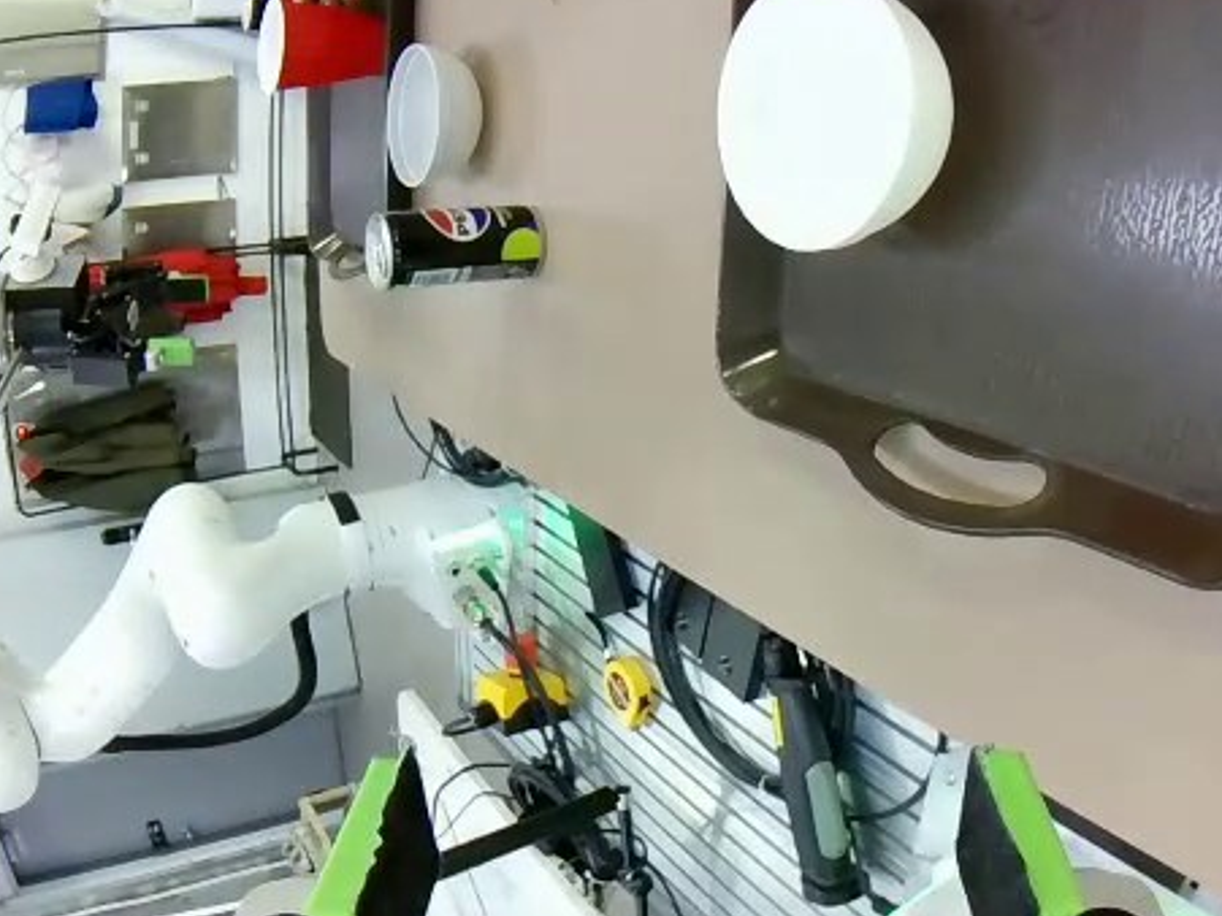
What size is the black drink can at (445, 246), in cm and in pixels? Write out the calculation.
Actual span ~ 12.3 cm
Endpoints: (365, 252), (544, 239)
Span in the image = sqrt((544 - 365)**2 + (252 - 239)**2) = 179 px
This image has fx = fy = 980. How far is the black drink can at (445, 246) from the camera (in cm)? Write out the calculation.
Depth = focal length * actual span / span in the image = 980 * 12.3 / 179 = 67.3 cm
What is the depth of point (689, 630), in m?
0.83
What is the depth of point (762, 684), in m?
0.78
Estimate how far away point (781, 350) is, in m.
0.48
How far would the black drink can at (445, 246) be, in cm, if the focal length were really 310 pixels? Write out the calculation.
Depth = focal length * actual span / span in the image = 310 * 12.3 / 179 = 21.3 cm
